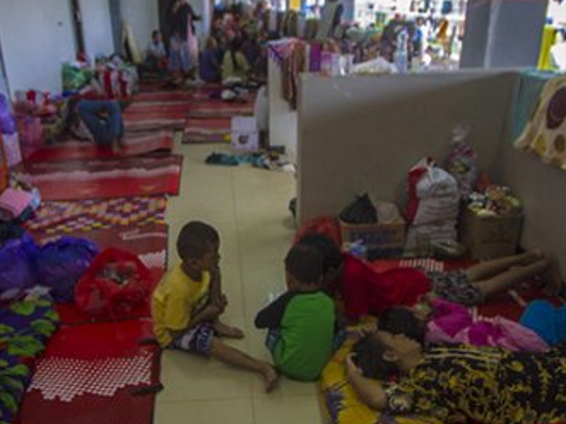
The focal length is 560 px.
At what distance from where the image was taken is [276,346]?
8.57 ft

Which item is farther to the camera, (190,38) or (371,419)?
(190,38)

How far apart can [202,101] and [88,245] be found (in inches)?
244

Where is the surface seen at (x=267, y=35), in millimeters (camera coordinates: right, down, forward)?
(-316, -3216, 10631)

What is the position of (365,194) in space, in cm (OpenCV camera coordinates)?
(56, -11, 397)

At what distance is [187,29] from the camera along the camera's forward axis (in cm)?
1115

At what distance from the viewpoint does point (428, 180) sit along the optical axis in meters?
3.74

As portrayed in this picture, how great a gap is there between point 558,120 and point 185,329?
243 cm

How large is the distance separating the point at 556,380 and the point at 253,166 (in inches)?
162

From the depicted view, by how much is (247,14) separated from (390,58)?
30.7ft

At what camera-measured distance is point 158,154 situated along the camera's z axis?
6.32 meters

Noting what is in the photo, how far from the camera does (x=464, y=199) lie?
3.93 metres

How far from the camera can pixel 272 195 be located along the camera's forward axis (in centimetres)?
507

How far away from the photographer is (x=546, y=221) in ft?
11.7

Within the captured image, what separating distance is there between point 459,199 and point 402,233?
455 mm

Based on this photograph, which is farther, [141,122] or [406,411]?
[141,122]

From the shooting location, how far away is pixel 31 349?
265 cm

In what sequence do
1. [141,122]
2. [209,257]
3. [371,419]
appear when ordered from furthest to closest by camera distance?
[141,122]
[209,257]
[371,419]

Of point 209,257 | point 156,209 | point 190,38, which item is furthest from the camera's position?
point 190,38

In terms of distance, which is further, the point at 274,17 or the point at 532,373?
the point at 274,17

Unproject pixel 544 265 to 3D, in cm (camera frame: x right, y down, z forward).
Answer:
(153, 33, 335)

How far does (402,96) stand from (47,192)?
3.35 metres

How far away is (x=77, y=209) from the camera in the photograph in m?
4.74
